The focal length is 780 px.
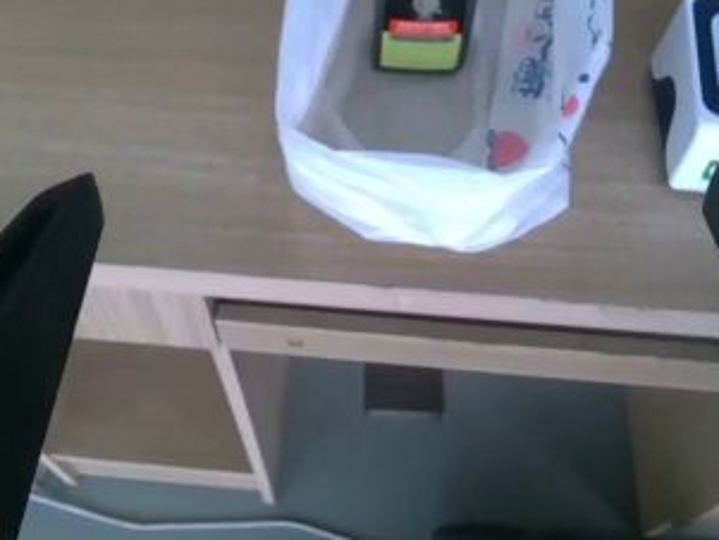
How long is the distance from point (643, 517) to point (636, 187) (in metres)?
0.694

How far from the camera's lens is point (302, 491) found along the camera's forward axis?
106.8 cm

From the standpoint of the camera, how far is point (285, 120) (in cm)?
39.4

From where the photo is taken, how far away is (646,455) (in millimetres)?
1056

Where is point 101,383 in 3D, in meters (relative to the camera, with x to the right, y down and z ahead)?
(-0.331, 0.145, 1.000)

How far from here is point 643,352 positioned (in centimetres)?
53.6

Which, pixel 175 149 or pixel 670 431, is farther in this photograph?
pixel 670 431

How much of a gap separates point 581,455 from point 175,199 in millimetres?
821

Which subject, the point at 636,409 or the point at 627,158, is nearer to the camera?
the point at 627,158

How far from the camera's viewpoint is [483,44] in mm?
523

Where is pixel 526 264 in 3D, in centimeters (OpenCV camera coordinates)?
(9.5, -0.3, 45.3)

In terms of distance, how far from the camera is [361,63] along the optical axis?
515mm

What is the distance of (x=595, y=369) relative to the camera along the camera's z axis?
56.3 cm

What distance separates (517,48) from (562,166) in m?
0.142

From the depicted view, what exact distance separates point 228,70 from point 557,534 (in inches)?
31.35

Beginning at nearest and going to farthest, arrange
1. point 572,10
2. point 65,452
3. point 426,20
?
point 572,10
point 426,20
point 65,452

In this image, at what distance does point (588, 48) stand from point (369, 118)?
0.467 ft

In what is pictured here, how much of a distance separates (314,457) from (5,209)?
28.21 inches

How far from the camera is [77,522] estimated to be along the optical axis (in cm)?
103.7

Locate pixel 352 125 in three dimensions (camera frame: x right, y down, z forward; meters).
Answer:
(-0.005, -0.090, 0.490)

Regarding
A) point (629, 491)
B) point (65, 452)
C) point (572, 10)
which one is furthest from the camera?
point (629, 491)

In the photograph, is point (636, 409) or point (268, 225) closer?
point (268, 225)

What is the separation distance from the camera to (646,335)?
52.8cm
